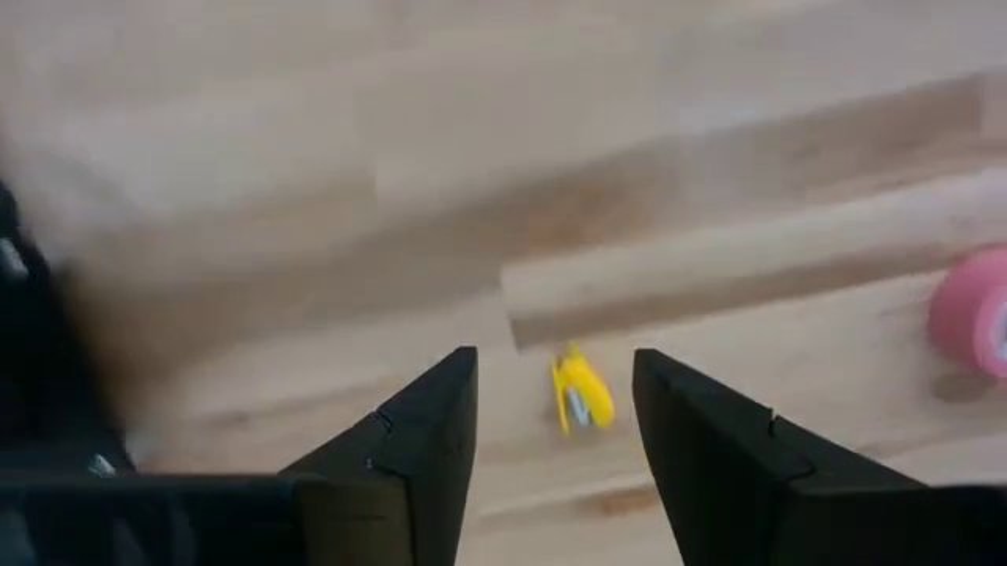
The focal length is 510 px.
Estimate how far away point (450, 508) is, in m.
0.08
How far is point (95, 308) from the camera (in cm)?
24.7
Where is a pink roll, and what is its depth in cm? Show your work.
Pixel: (973, 312)
Opposite edges: (966, 258), (966, 367)
Size in the image = 367 - 258 = 109 px
Real size ≈ 5.5 cm
Distance = focal length * real size / size in the image = 510 * 5.5 / 109 = 25.7 cm
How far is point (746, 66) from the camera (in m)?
0.23
